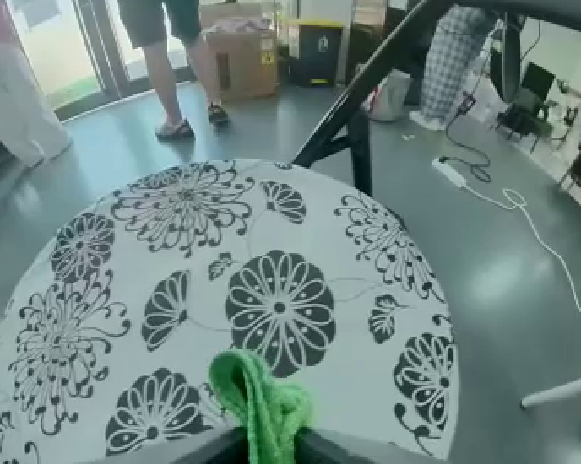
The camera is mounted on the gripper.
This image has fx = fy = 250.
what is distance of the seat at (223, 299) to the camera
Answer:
It's roughly 182 mm from the lens.
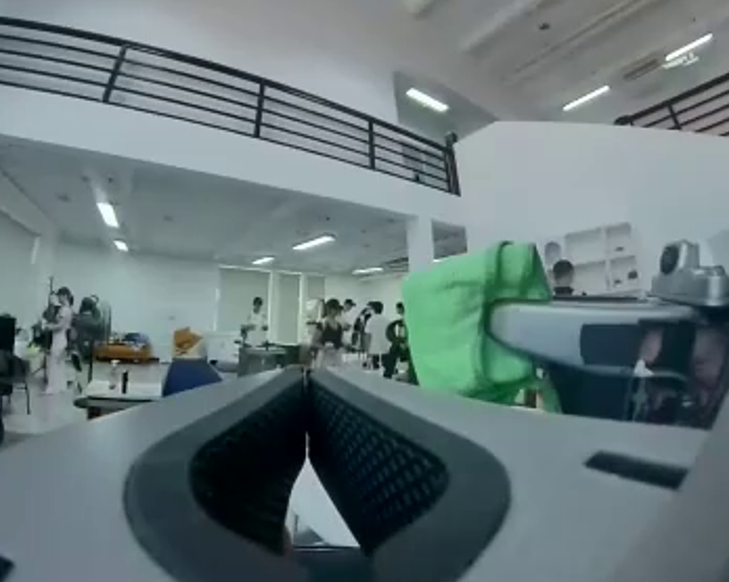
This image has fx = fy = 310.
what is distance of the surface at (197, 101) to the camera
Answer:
It's roughly 2296 mm from the lens.
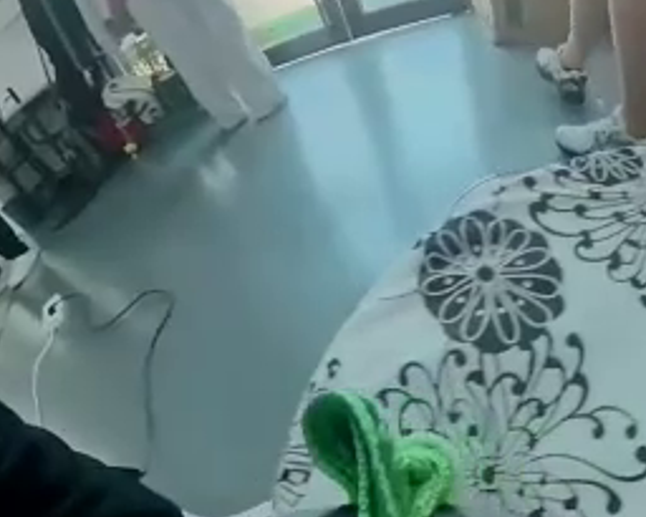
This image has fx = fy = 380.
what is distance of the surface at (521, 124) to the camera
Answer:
It's roughly 1039 mm from the lens.
